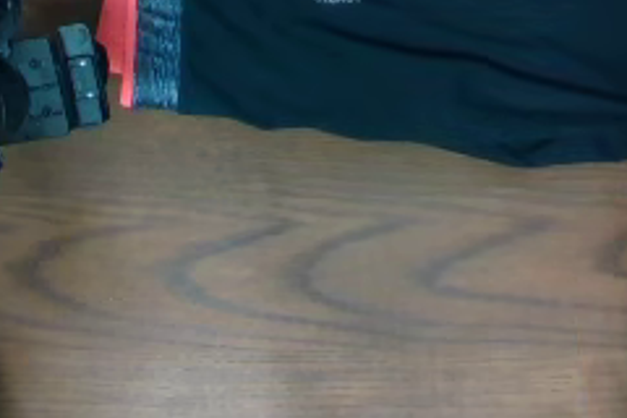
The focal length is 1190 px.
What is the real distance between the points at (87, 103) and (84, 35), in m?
0.043
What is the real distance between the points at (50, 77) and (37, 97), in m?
0.017
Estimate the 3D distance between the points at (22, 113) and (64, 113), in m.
0.026
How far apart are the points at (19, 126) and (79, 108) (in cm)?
4.0
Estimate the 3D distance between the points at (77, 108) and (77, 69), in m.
0.026
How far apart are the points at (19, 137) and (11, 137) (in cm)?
0.5
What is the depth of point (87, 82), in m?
0.757
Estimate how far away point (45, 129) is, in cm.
74.9
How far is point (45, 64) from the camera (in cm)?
73.9
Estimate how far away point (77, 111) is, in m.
0.763
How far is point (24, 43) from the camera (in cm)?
74.0
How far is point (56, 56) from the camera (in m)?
0.741
